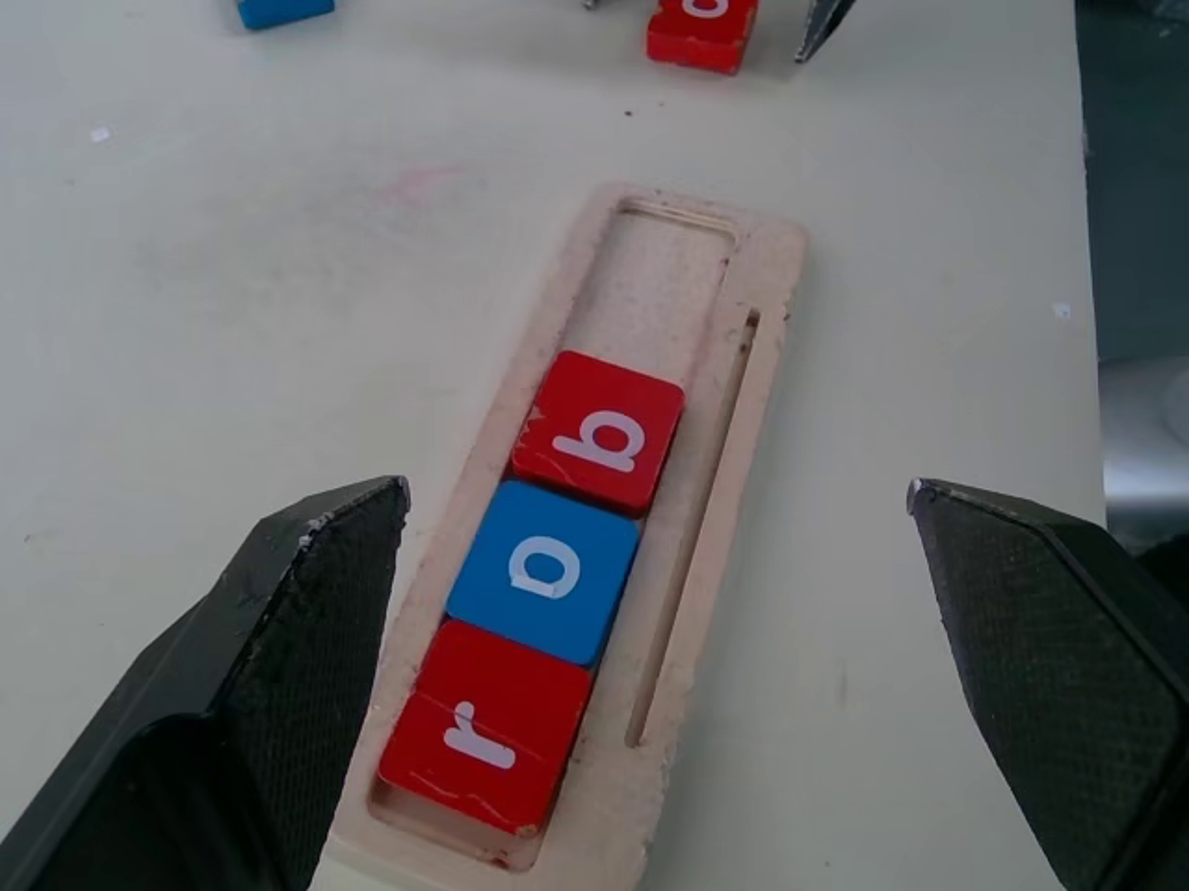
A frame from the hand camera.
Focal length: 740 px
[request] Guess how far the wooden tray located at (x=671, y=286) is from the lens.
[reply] Around 18.4 cm.
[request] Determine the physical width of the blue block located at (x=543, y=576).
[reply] About 3.1 cm, judging by the image.
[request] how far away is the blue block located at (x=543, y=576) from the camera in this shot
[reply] That's 14.4 cm.
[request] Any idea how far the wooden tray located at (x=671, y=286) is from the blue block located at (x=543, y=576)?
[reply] 8.3 cm or so.
